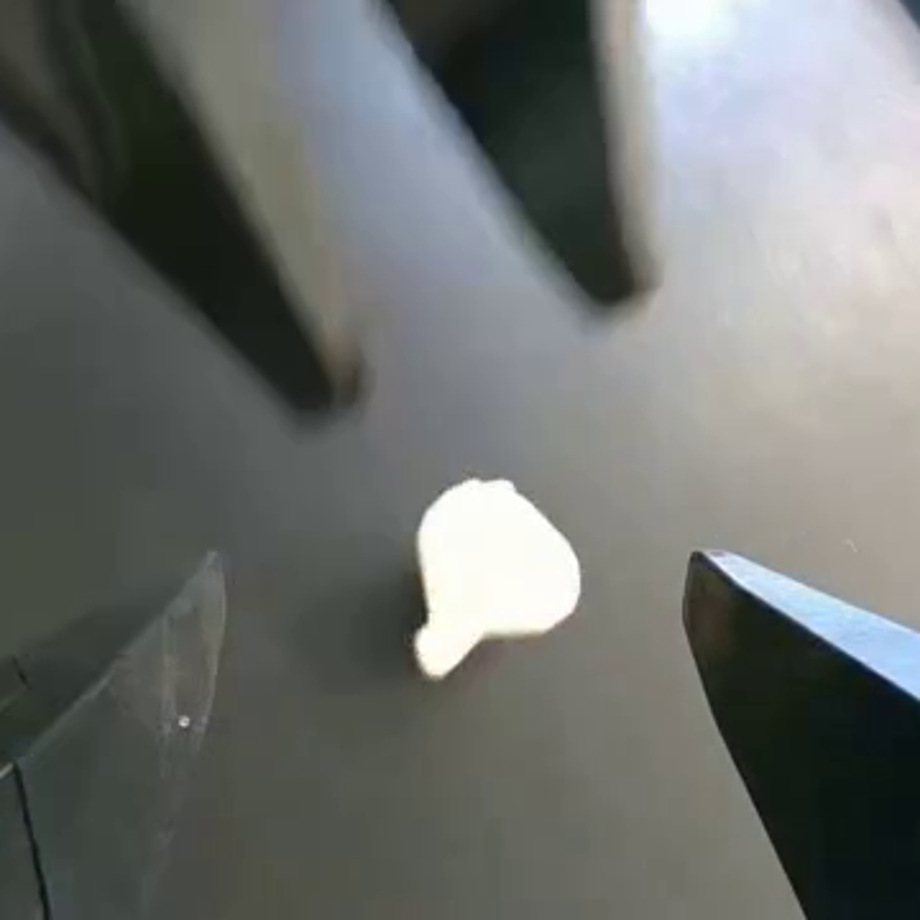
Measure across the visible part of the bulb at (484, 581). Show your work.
Actual size ≈ 3.4 cm
Edge pixels: (443, 490), (509, 637)
Size in the image = sqrt((509 - 443)^2 + (637 - 490)^2) = 161 px
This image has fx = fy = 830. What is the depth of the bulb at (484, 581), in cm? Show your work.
Depth = focal length * actual size / size in the image = 830 * 3.4 / 161 = 17.5 cm
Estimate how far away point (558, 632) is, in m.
0.185
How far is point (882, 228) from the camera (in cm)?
30.3
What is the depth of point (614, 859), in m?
0.165
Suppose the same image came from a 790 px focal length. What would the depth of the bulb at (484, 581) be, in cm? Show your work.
Depth = focal length * actual size / size in the image = 790 * 3.4 / 161 = 16.7 cm
